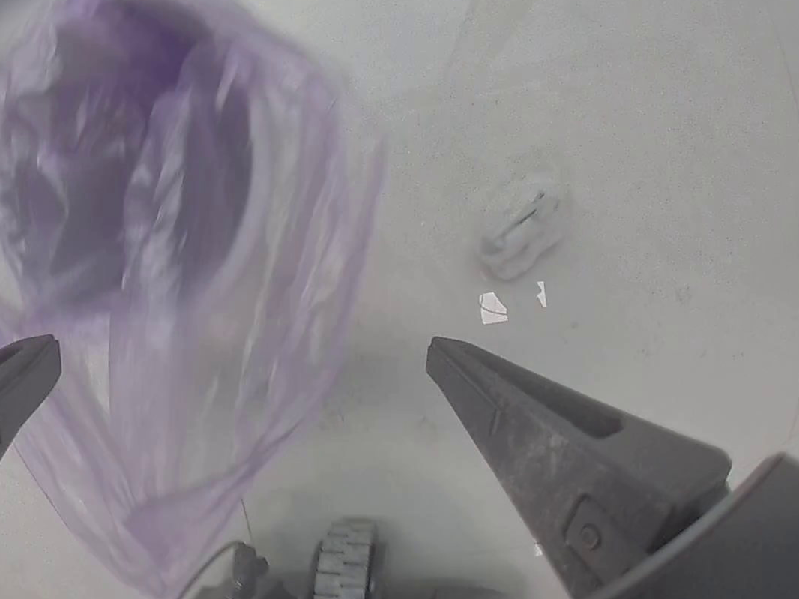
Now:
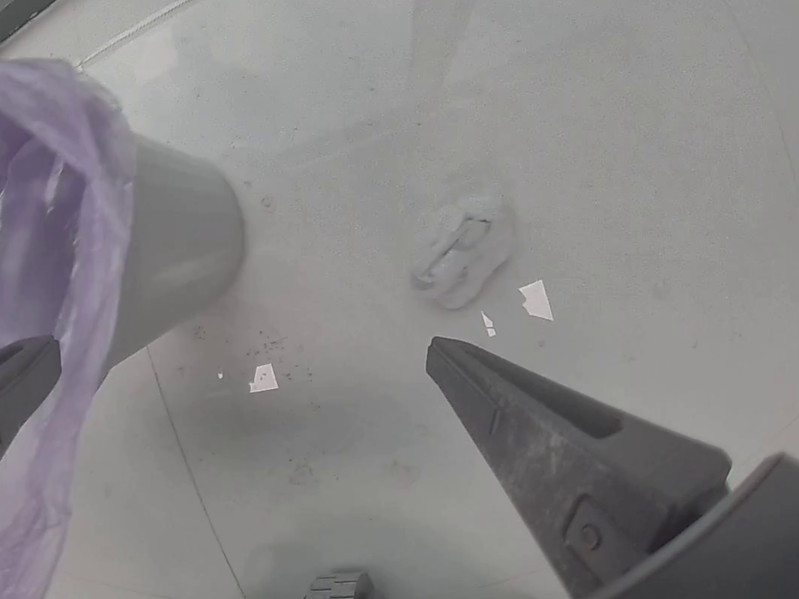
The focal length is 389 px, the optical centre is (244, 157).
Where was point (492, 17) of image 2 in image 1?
[572, 13]
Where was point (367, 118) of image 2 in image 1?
[447, 88]
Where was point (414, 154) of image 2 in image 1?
[486, 129]
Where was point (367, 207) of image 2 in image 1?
[437, 172]
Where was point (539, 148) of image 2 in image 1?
[599, 143]
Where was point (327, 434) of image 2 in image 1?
[366, 384]
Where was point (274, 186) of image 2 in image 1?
[349, 141]
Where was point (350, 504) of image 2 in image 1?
[375, 455]
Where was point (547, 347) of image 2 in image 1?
[579, 328]
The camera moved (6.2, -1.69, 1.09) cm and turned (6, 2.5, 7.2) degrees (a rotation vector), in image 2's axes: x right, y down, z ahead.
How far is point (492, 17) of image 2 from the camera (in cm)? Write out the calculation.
Same point in image 1: (572, 13)
Lens distortion: too large to triangulate
Depth by eye ≈ 33.6 cm
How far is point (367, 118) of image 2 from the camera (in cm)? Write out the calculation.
Same point in image 1: (447, 88)
Lens distortion: too large to triangulate
Depth by eye ≈ 37.2 cm
